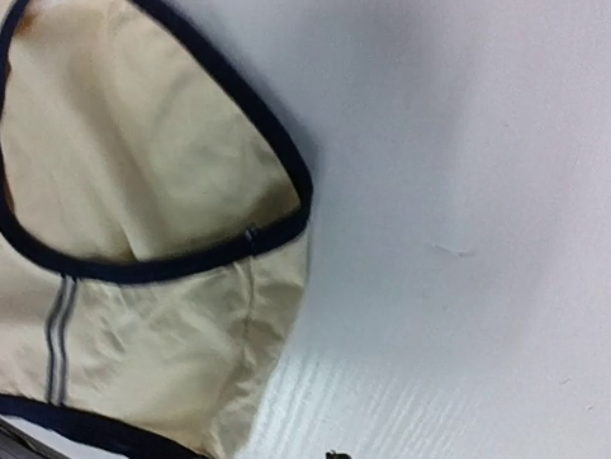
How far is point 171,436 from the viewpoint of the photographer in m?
0.152

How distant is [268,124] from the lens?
0.141m

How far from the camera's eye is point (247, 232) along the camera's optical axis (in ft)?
0.461

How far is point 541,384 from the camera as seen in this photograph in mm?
146

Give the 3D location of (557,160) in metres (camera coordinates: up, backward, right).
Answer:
(0.025, -0.137, 0.090)

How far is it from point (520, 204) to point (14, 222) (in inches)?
7.54

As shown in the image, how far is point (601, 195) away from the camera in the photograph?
5.40 inches

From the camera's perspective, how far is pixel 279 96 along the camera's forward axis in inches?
5.65

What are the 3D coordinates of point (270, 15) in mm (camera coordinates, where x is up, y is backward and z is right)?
(75, -141, -11)

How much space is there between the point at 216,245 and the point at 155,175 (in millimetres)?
33

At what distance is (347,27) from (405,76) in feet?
0.085

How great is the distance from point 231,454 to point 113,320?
0.230 feet

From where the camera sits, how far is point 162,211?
145mm

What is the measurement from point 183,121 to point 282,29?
0.154 ft

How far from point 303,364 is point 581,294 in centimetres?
10.8

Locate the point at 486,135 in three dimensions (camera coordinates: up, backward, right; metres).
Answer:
(0.033, -0.139, 0.062)

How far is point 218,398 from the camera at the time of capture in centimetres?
14.9

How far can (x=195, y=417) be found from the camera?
15.0 centimetres
